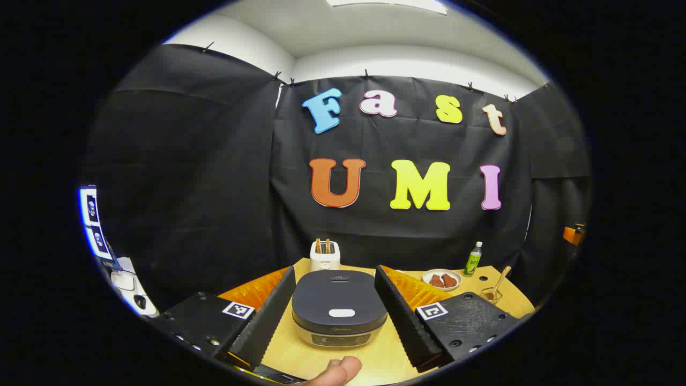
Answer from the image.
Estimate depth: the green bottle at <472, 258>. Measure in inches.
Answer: The camera is 22 in from the green bottle at <472, 258>.
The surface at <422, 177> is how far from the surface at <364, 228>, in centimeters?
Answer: They're about 43 cm apart.
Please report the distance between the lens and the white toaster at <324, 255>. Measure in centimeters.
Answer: Close to 60 cm.
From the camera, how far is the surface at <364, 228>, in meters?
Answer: I'd say 0.87 m.
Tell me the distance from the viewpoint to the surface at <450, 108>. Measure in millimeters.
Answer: 759 mm or so.
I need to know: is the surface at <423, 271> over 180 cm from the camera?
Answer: No.
